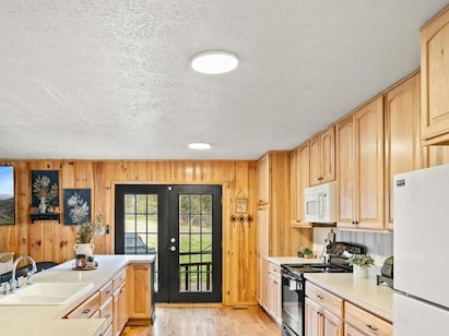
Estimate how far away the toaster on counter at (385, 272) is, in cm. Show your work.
Edge pixels: (390, 256), (390, 288)
Real span ≈ 23.5 cm
Span in pixels = 288 − 256 = 32 px
Focal length ≈ 380 px
Distance from the camera = focal length × real span ÷ span in pixels = 380 × 23.5 ÷ 32 = 279.1 cm
